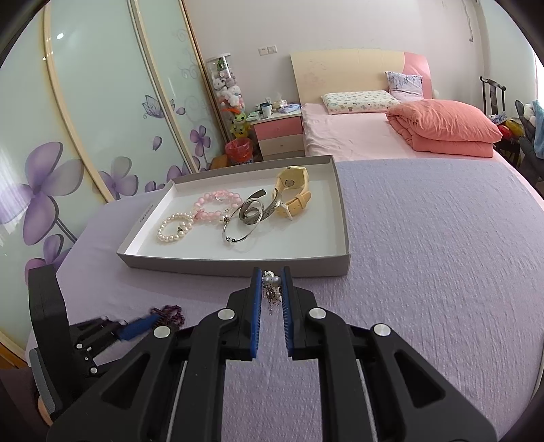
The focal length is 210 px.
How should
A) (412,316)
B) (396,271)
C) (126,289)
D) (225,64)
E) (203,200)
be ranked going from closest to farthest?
(412,316) < (396,271) < (126,289) < (203,200) < (225,64)

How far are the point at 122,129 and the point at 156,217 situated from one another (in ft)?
3.085

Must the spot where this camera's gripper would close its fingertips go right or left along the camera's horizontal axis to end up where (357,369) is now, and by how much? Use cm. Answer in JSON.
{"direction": "right", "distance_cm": 2.3}

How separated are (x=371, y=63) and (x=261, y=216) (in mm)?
2147

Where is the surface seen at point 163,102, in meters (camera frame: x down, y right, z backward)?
(-0.838, -0.767, -1.169)

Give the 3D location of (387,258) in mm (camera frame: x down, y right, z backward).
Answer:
(41, 127, -202)

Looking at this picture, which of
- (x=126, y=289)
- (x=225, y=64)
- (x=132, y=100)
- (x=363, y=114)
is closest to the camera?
(x=126, y=289)

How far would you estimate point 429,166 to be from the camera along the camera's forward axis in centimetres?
30.5

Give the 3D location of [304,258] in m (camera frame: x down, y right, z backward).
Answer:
(0.034, 0.030, -0.186)

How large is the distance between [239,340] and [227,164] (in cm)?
185.8

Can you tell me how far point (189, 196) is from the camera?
39.1cm

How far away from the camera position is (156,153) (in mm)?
1173

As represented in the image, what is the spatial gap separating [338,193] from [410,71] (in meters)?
2.261

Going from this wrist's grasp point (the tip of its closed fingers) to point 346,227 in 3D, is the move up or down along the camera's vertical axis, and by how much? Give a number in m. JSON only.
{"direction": "up", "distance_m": 0.030}

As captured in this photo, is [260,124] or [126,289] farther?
[260,124]

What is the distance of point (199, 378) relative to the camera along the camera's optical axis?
4.2 cm

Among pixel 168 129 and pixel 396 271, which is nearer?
pixel 396 271

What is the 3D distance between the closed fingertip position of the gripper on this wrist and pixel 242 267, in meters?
0.086

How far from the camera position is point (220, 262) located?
21.0 centimetres

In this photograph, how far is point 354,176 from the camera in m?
0.325

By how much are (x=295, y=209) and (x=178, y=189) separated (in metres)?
0.270

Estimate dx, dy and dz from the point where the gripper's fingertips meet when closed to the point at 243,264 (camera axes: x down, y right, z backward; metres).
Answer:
(0.007, -0.029, -0.076)

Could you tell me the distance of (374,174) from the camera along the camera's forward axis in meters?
0.317

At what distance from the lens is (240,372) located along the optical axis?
150 millimetres

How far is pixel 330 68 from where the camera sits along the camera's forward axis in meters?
1.548

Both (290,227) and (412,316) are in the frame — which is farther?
(290,227)

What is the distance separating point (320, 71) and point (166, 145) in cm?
152.3
